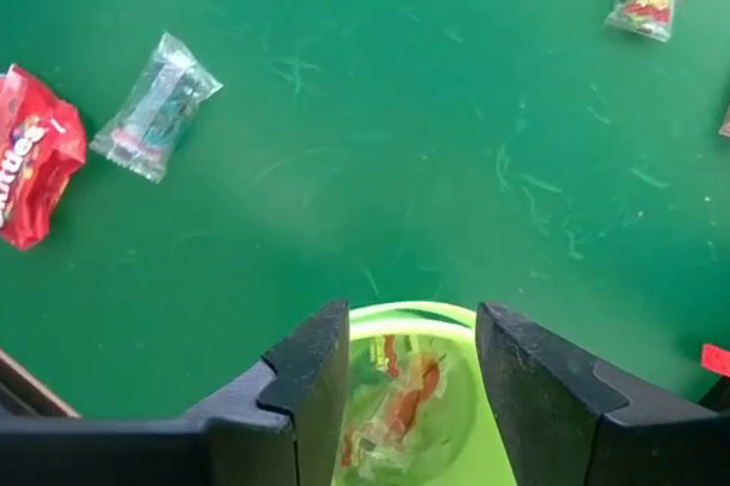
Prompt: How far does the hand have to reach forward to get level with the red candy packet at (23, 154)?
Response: 142 mm

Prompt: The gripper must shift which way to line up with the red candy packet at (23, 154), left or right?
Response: Left

